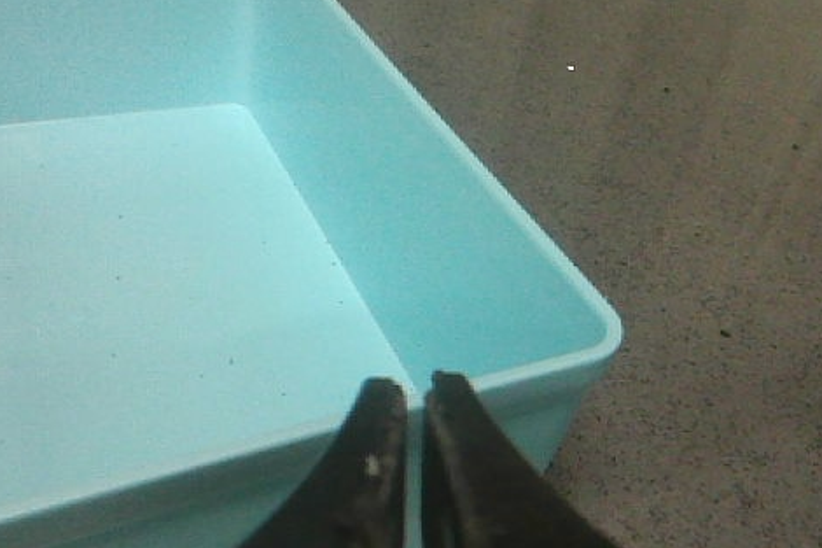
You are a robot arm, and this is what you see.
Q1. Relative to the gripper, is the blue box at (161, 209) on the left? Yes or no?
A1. yes

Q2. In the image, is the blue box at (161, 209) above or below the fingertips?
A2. above

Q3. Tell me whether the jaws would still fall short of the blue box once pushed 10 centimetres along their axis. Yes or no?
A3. yes

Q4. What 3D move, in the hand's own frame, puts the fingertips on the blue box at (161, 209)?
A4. left by 10.8 centimetres, then down by 5.2 centimetres, then forward by 26.8 centimetres

